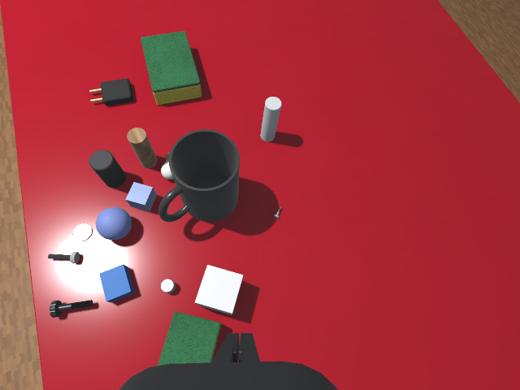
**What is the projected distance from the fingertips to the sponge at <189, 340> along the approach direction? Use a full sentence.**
Along the gripper's pointing direction, the sponge at <189, 340> lies ahead of the fingertips by 22.1cm.

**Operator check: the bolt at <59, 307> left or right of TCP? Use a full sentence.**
The lateral correction needed for the bolt at <59, 307> is to the left.

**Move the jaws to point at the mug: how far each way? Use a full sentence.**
Getting the TCP in line with the mug takes 7.3cm left and 8.8cm up.

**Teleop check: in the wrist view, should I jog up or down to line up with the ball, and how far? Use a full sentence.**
Viewed through the wrist-mounted camera, the ball is displaced vertically from the gripper's boresight by 1.9cm up.

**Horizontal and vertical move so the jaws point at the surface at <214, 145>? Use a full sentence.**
For a straight-on approach to the surface at <214, 145>, shift the end effector 4.9cm left and 11.8cm up.

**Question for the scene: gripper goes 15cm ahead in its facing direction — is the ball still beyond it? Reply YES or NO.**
YES.

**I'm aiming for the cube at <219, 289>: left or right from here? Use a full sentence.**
In this image, the cube at <219, 289> sits on the gripper's left.

